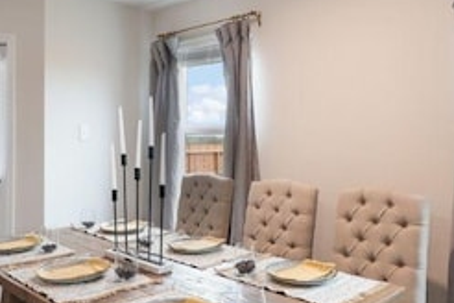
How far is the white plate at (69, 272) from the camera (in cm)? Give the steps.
Endpoints: (35, 276), (111, 266)
Physical size ≈ 29.8 cm
Size in the image = √((111 − 35)² + (276 − 266)²) = 77 px
Focal length ≈ 460 px
Distance = focal length × physical size ÷ size in the image = 460 × 29.8 ÷ 77 = 178.0 cm
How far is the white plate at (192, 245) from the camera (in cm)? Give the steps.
Endpoints: (167, 247), (224, 245)
Physical size ≈ 26.3 cm
Size in the image = √((224 − 167)² + (247 − 245)²) = 57 px
Distance = focal length × physical size ÷ size in the image = 460 × 26.3 ÷ 57 = 212.2 cm
